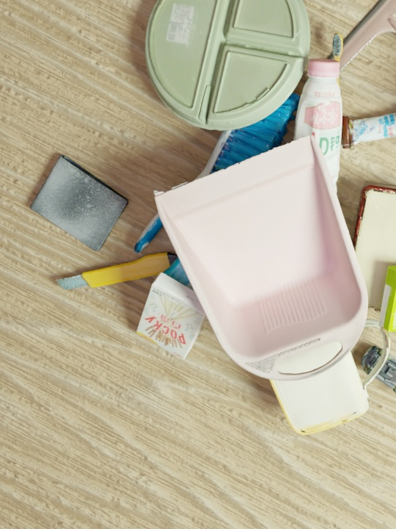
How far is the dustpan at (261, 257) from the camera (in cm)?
85.5
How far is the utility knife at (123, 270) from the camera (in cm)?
100.9
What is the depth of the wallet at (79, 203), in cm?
99.2
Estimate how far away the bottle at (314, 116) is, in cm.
89.3
